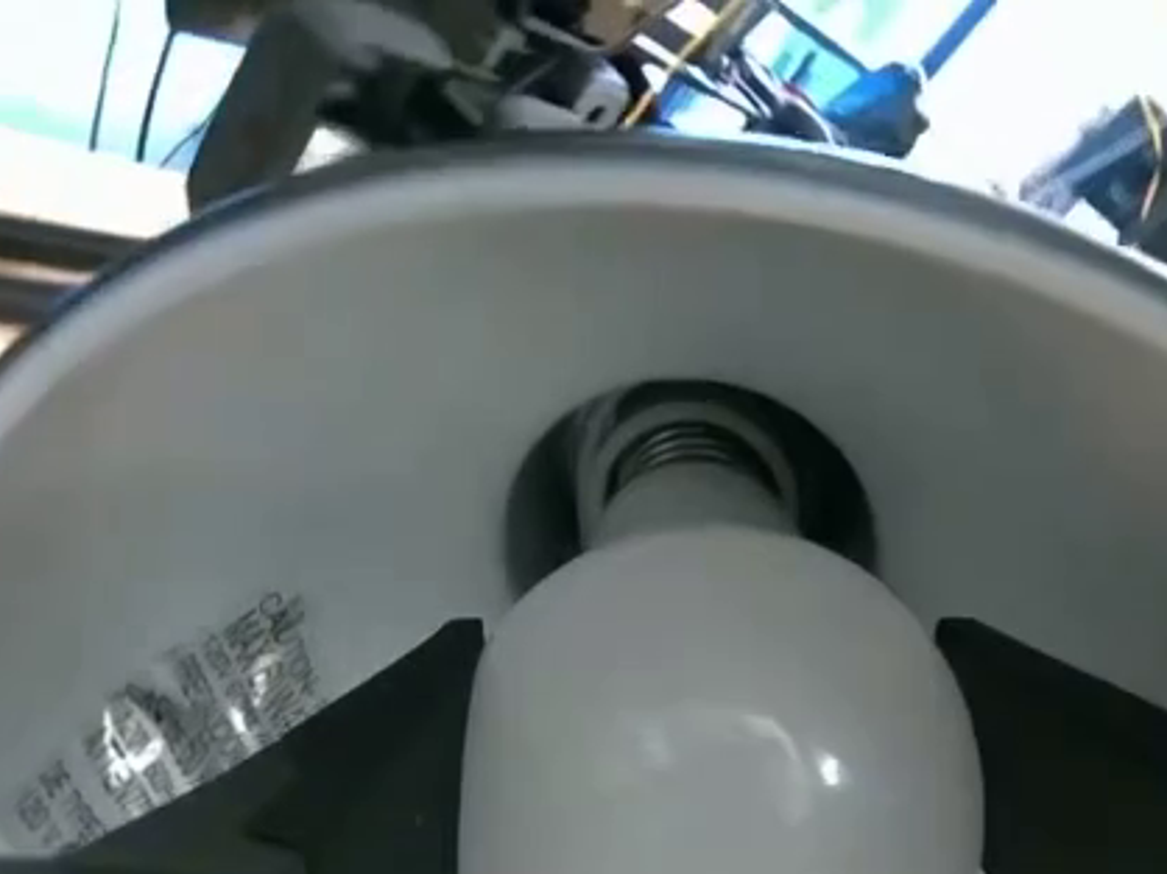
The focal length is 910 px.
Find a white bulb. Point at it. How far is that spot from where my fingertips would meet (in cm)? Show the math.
Where the fingertips would meet: pixel (721, 659), depth ≈ 10.9 cm
White bulb: pixel (724, 783), depth ≈ 7.9 cm
Ahead = object depth - fingertip depth = 7.9 - 10.9 = -3.0 cm
Right of the fingertips ≈ -0.3 cm
Down from the fingertips ≈ 0.6 cm
Straight-line distance = sqrt(ahead^2 + right^2 + down^2) = sqrt((-3.0)^2 + (-0.3)^2 + 0.6^2) = 3.1 cm
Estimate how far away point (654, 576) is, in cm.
8.8
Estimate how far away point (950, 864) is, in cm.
8.2
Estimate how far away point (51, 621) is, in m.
0.107
